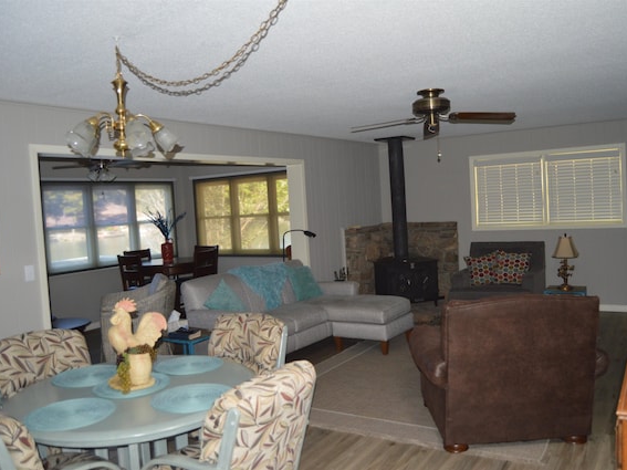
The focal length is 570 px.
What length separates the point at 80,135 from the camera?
2.61 meters

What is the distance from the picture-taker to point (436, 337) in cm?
376

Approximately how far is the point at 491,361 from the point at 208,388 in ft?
5.24

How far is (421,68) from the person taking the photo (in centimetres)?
362

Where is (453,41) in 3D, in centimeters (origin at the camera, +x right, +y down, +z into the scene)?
(75, -103, 304)

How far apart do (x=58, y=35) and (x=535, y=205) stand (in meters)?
6.31

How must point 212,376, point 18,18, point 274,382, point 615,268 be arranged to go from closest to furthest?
point 274,382 → point 18,18 → point 212,376 → point 615,268

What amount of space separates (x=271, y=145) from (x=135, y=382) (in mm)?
4117

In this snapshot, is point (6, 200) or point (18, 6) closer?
point (18, 6)

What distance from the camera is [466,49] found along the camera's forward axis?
3.20 meters

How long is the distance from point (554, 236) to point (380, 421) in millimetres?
4448

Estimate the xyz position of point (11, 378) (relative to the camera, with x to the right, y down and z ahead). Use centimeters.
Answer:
(-155, 74, 298)

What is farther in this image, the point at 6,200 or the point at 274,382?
the point at 6,200

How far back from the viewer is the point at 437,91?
14.2ft

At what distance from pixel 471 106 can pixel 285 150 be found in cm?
229

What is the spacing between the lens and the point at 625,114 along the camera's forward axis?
20.5ft

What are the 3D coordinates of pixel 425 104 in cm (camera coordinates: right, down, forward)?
(84, -99, 431)

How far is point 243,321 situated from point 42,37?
1760mm

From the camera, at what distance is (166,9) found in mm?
2348

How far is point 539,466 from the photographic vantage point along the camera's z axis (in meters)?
3.17

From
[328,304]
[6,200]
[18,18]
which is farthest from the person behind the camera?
[328,304]

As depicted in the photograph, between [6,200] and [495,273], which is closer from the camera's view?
[6,200]

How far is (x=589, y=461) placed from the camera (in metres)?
3.18
